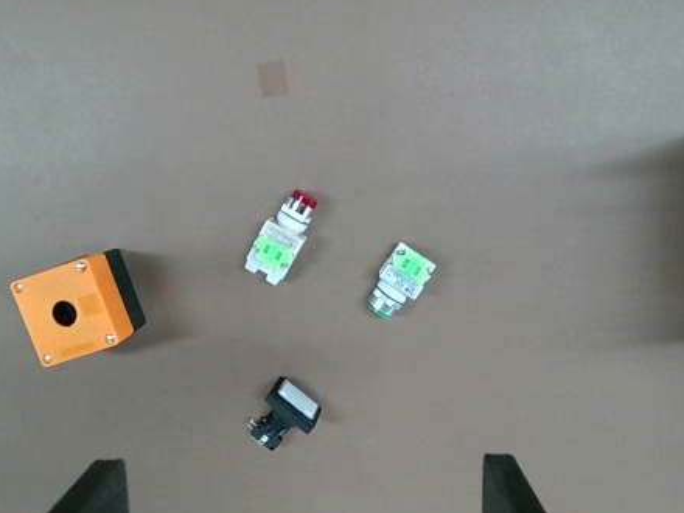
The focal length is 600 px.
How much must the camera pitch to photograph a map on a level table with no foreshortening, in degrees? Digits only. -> 10
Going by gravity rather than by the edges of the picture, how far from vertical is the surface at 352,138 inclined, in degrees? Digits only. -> 90
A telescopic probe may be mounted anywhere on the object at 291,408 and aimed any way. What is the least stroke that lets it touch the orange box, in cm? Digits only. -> 13
